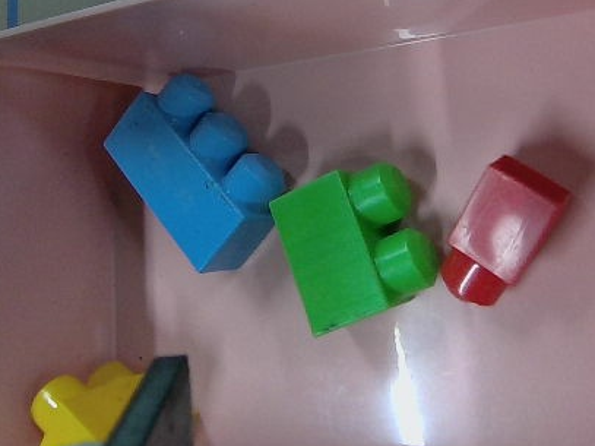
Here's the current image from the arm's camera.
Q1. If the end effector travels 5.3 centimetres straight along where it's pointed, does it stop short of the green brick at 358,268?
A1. Yes

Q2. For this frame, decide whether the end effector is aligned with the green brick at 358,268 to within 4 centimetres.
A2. Yes

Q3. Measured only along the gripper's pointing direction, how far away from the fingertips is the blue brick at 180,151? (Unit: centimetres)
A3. 18.4 centimetres

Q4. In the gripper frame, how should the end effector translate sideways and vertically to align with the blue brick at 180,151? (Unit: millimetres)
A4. Left 94 millimetres and up 23 millimetres

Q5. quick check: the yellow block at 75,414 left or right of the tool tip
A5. Left

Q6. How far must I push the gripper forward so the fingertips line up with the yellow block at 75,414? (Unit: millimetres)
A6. 151 millimetres

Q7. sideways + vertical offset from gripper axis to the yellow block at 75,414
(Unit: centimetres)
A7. Left 13.9 centimetres and down 9.8 centimetres

